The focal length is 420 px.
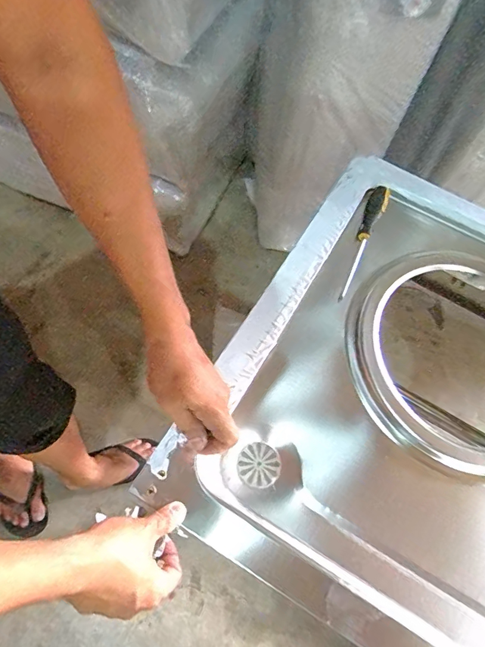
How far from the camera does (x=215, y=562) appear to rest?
104.6 centimetres

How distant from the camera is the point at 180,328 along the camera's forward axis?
41.1cm

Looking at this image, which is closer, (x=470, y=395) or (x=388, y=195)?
(x=388, y=195)

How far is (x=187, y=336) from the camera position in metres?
0.418

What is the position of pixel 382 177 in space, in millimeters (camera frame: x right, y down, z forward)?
(240, -251, 714)

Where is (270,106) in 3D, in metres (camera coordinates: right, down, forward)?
(0.081, -0.619, 1.184)

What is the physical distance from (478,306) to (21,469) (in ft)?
3.712

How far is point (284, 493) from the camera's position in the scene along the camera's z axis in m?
0.505

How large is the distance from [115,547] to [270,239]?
1.275 meters

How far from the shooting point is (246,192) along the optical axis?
1.490 metres

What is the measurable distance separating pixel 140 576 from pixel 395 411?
14.01 inches

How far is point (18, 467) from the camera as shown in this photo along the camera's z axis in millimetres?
1047

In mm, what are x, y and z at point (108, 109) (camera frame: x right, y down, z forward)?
(-105, -168, 326)

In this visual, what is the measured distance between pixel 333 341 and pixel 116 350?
0.893 m

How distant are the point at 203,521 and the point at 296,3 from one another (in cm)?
102.4

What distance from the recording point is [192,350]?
42.2 cm

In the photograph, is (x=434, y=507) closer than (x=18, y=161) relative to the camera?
Yes

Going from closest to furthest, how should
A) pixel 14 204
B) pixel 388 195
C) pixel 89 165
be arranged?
pixel 89 165, pixel 388 195, pixel 14 204

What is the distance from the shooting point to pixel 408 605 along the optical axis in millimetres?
458

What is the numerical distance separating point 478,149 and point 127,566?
1068mm

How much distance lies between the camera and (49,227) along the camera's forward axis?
1.522 metres

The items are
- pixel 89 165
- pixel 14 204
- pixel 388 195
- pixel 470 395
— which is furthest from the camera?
pixel 14 204

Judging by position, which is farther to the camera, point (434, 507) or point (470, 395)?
point (470, 395)
